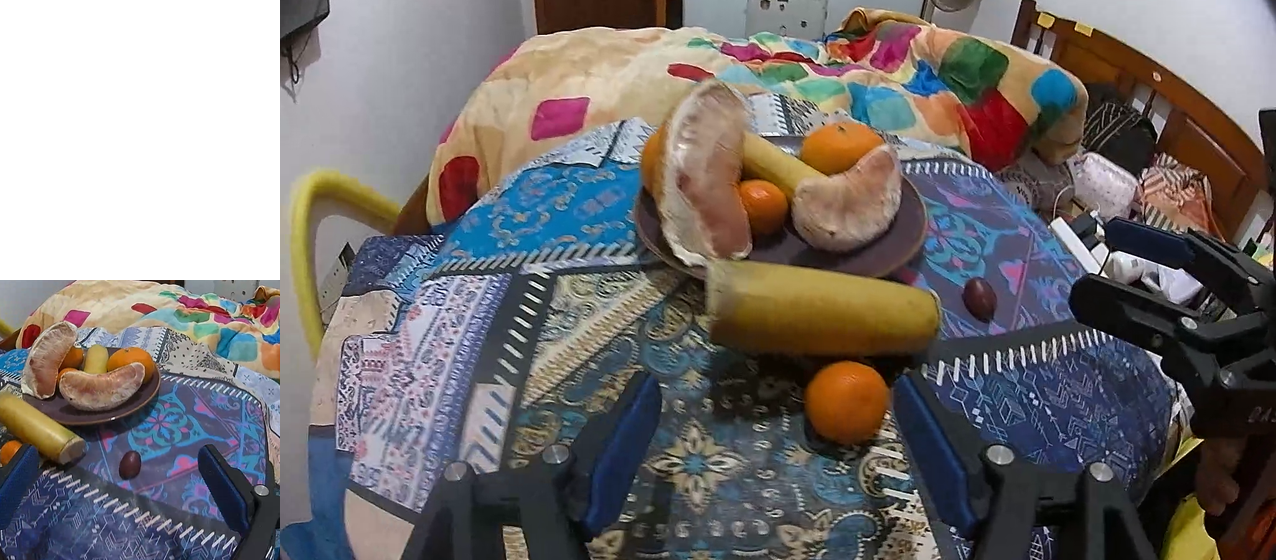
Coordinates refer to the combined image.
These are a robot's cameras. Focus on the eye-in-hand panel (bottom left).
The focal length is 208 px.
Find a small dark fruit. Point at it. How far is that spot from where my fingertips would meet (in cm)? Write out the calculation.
Where the fingertips would meet: at (118, 449), depth ≈ 12.9 cm
Small dark fruit: at (130, 465), depth ≈ 18.5 cm
Ahead = object depth - fingertip depth = 18.5 - 12.9 = 5.6 cm
Right of the fingertips ≈ 1.1 cm
Down from the fingertips ≈ 3.2 cm
Straight-line distance = √(ahead² + right² + down²) = √(5.6² + 1.1² + 3.2²) = 6.5 cm
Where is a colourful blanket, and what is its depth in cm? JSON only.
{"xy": [257, 331], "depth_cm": 53.3}
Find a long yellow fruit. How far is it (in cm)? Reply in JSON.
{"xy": [36, 426], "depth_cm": 18.8}
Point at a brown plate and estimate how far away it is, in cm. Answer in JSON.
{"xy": [143, 401], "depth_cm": 24.1}
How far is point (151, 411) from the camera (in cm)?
25.4
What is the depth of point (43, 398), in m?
0.27
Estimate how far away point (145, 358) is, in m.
0.26
